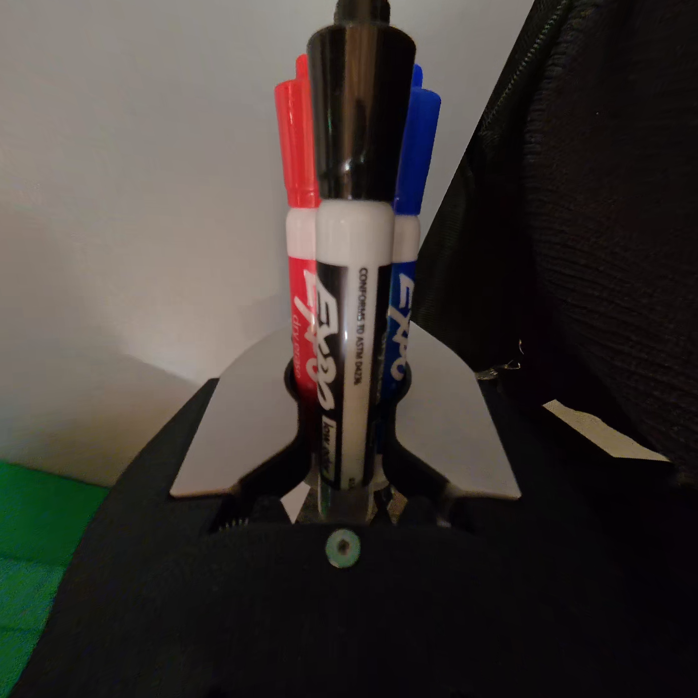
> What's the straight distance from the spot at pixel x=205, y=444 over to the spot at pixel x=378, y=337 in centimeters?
5.0 centimetres
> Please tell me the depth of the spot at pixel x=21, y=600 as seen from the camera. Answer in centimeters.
11.7 centimetres
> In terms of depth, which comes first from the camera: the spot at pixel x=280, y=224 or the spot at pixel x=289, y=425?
The spot at pixel x=289, y=425
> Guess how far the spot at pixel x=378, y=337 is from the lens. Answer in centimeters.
6.8 centimetres
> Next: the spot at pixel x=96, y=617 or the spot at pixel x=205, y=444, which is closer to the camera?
The spot at pixel x=96, y=617
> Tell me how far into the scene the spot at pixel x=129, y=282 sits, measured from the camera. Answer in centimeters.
14.8 centimetres
